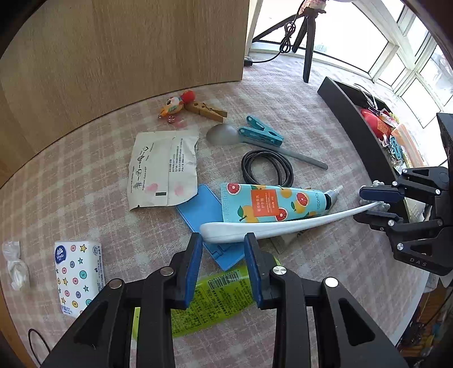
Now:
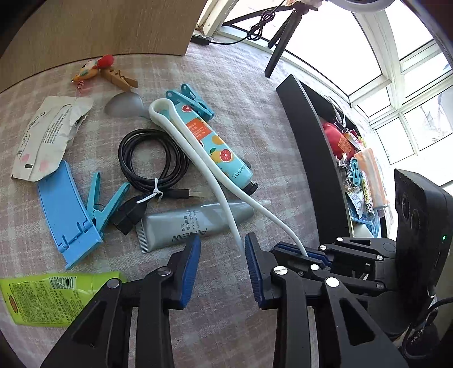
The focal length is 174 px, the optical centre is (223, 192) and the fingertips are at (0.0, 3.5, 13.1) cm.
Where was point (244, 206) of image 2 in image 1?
[331, 192]
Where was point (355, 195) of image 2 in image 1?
[400, 167]
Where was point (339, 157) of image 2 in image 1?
[381, 139]
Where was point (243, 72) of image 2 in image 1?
[289, 84]
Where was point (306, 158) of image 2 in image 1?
[358, 146]
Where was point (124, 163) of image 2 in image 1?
[250, 177]
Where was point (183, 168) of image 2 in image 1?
[290, 173]
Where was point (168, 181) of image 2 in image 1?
[285, 184]
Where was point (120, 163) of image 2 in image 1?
[245, 178]
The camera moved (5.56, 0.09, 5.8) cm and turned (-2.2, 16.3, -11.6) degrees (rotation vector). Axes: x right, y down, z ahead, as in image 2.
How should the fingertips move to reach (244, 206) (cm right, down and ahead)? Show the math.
In image 1: (331, 192)
Lens distortion: too large to triangulate
Depth by eye ~ 15.3 cm
Right of the camera = (x - centre x) * depth / focal length = (244 - 223) * 15.3 / 174 = 1.8 cm
Down from the camera = (y - centre y) * depth / focal length = (206 - 192) * 15.3 / 174 = 1.2 cm
Offset = (right, down, depth) - fingertips = (1.8, 1.2, 15.3) - (0.0, 3.5, 13.1) = (1.8, -2.3, 2.2) cm
Would closing now pinch that exact spot? no
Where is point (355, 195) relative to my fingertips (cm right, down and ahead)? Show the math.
In image 1: (400, 167)
Lens distortion: too large to triangulate
Depth by eye ~ 21.2 cm
Right of the camera ~ 20.2 cm
Down from the camera ~ 0.4 cm
Offset = (right, down, depth) - fingertips = (20.2, 0.4, 21.2) - (0.0, 3.5, 13.1) = (20.2, -3.1, 8.1) cm
Would closing now pinch that exact spot? no
